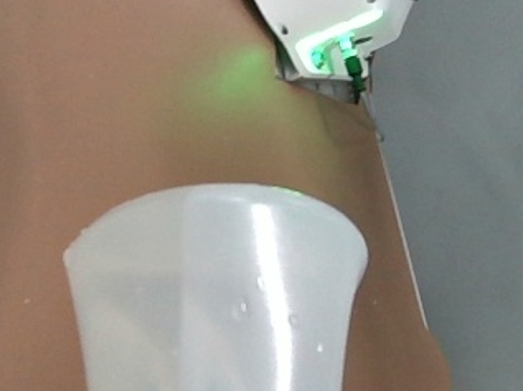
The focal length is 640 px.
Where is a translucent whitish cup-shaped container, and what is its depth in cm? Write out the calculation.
Location: (213, 292)
Opposite edges: (88, 383), (340, 383)
Size in the image = 340 − 88 = 252 px
True size ≈ 4.9 cm
Depth = focal length × true size / size in the image = 640 × 4.9 / 252 = 12.4 cm
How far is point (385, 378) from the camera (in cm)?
56.4
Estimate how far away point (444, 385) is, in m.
0.676
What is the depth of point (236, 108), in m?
0.480
